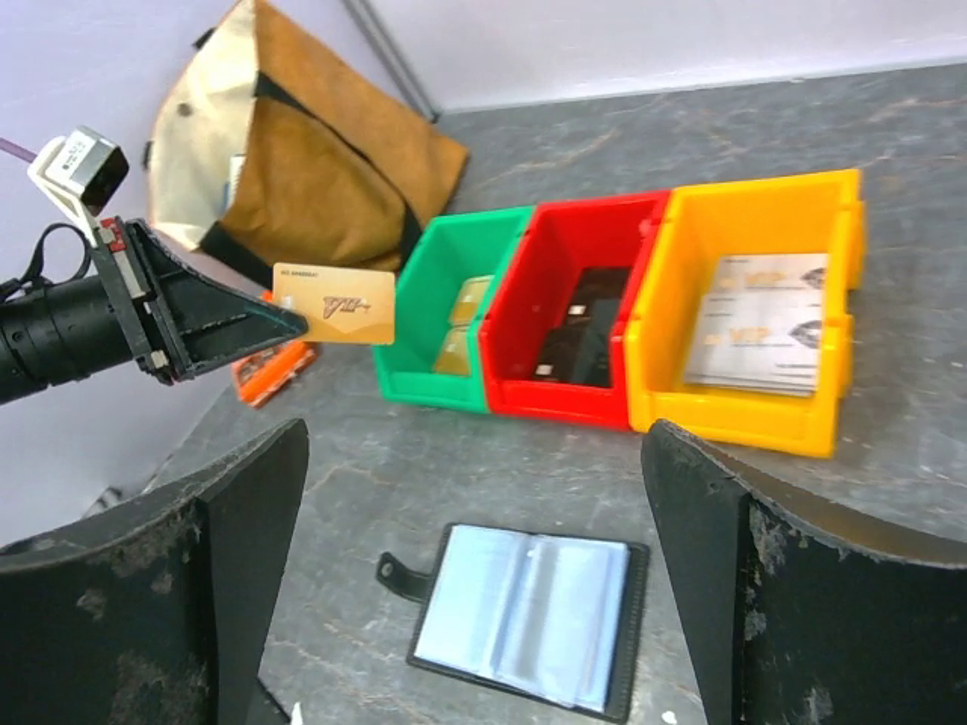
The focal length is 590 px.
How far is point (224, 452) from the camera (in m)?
0.676
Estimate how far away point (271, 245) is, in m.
0.583
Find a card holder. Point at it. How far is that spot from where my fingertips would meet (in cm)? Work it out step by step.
Where the fingertips would meet: pixel (472, 434), depth ≈ 14.9 cm
Card holder: pixel (488, 645), depth ≈ 38.5 cm
Ahead = object depth - fingertip depth = 38.5 - 14.9 = 23.6 cm
Right of the fingertips ≈ 0.7 cm
Down from the fingertips ≈ 16.6 cm
Straight-line distance = sqrt(ahead^2 + right^2 + down^2) = sqrt(23.6^2 + 0.7^2 + 16.6^2) = 28.9 cm
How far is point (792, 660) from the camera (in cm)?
8.0
